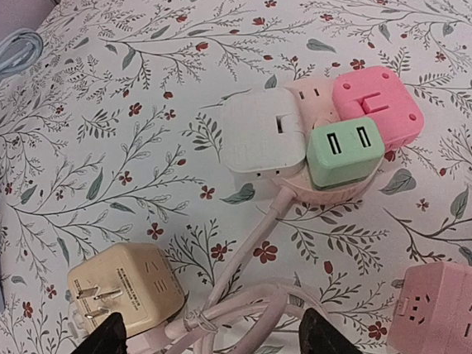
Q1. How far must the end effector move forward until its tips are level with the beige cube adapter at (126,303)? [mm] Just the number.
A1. 47

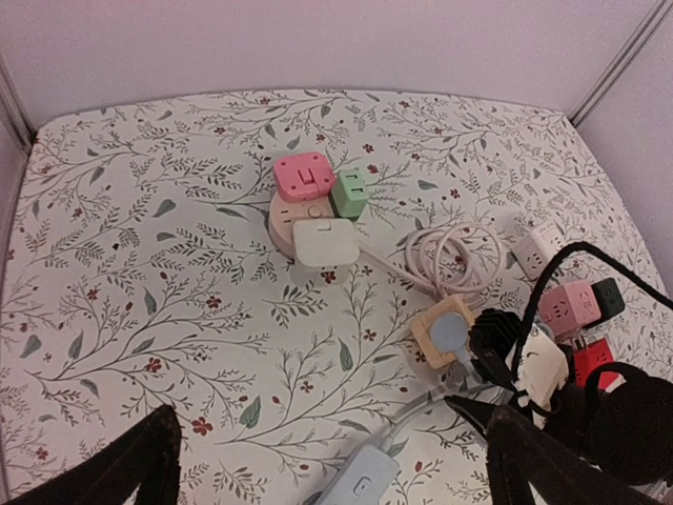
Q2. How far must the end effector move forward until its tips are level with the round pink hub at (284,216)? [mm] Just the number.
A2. 303

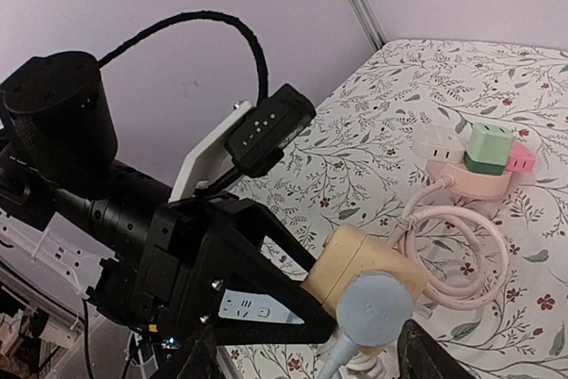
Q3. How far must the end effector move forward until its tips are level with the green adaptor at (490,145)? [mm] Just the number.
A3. 199

